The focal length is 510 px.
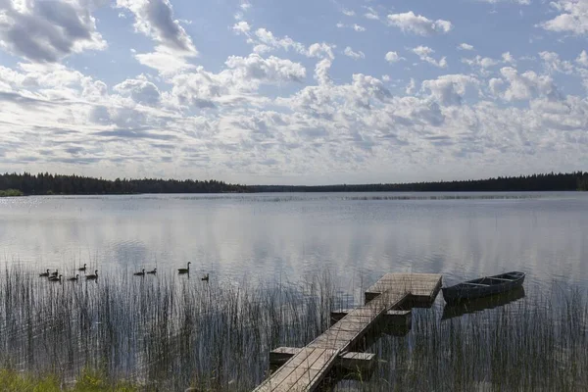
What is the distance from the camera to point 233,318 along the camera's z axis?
1165 centimetres

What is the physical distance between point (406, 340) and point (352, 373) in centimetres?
291

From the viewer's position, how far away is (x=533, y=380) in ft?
26.6

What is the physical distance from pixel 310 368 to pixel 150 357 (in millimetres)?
3208

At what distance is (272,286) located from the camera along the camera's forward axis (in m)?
16.5

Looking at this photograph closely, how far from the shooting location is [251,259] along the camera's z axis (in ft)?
75.1

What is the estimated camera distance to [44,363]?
9352 mm

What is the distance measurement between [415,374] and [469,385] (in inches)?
33.2

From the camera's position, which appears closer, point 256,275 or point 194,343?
point 194,343

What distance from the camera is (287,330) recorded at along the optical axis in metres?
11.0

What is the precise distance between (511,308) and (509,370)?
585 cm

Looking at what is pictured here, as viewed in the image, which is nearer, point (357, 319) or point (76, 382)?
point (76, 382)

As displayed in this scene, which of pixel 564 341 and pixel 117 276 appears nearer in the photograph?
pixel 564 341

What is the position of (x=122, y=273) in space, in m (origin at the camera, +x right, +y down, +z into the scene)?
(-6.40, 2.92, 19.27)

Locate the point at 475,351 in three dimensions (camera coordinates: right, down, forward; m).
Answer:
(3.30, 2.82, 9.35)

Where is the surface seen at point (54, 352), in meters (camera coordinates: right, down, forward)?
(-4.31, 2.81, 9.26)

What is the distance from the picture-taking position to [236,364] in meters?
9.26

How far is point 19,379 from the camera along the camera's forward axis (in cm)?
755

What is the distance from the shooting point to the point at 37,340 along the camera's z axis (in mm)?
10508

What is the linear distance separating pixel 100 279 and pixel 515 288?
13.9 m

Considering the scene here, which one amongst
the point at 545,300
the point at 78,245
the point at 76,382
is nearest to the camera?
the point at 76,382

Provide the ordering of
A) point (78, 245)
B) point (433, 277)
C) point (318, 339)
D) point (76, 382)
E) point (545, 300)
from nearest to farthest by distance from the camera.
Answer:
1. point (76, 382)
2. point (318, 339)
3. point (545, 300)
4. point (433, 277)
5. point (78, 245)

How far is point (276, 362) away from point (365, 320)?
9.69 ft
